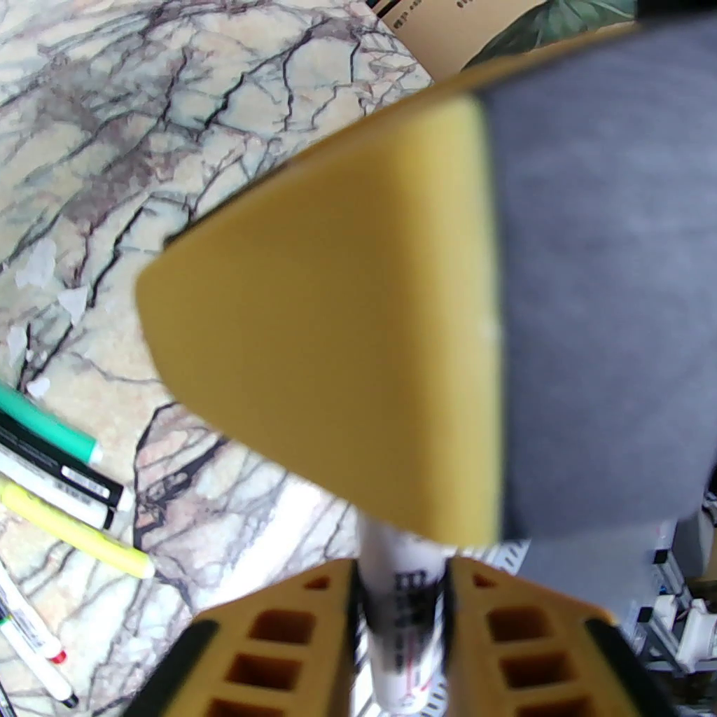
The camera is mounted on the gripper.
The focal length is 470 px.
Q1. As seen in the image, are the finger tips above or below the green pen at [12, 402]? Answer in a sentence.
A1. In the image, the finger tips are below the green pen at [12, 402].

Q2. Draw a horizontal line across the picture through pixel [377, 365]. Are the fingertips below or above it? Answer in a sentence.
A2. The fingertips appear below pixel [377, 365] in the picture.

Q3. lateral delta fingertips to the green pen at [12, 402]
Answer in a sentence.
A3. The lateral move that lines the hand up with the green pen at [12, 402] is 19.9 cm to the left.

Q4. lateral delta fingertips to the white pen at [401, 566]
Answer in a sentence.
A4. The lateral move that lines the hand up with the white pen at [401, 566] is 0.4 cm to the right.

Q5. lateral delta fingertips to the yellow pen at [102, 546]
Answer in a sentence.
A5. The lateral move that lines the hand up with the yellow pen at [102, 546] is 15.4 cm to the left.

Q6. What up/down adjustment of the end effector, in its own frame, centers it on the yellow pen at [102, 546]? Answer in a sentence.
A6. In the gripper frame, the vertical correction needed to align with the yellow pen at [102, 546] is 10.2 cm down.

